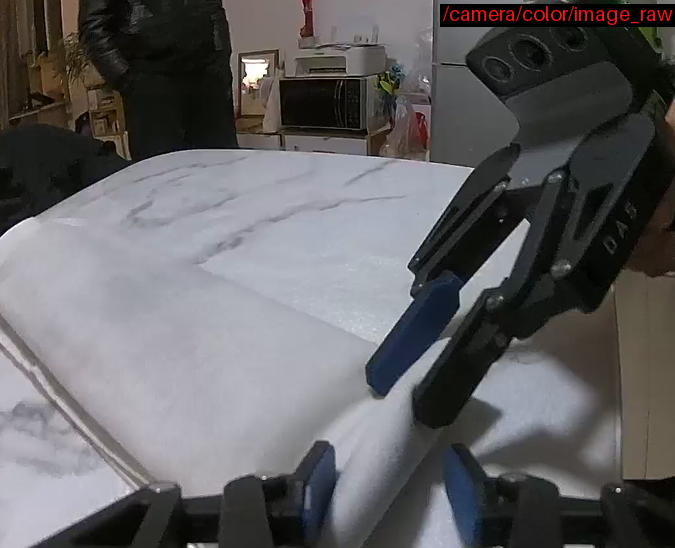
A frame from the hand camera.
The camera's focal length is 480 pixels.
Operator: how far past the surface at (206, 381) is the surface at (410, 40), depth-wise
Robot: Depth-wise, the surface at (410, 40) exceeds the surface at (206, 381) by 197.1 cm.
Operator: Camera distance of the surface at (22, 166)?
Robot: From the viewpoint of this photo, the surface at (22, 166) is 78.1 cm away.
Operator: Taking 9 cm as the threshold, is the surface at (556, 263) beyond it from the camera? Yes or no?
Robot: yes
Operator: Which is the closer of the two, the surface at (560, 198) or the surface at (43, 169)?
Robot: Between the surface at (560, 198) and the surface at (43, 169), the one that comes first in depth is the surface at (560, 198).
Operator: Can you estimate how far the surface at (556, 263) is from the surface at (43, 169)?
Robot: The distance separating the surface at (43, 169) and the surface at (556, 263) is roughly 97.5 cm.
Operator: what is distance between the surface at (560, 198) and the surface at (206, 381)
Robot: Going straight from the surface at (560, 198) to the surface at (206, 381) covers 16.9 cm.
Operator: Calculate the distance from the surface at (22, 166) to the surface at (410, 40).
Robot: Straight-line distance, the surface at (22, 166) to the surface at (410, 40): 193.1 cm.
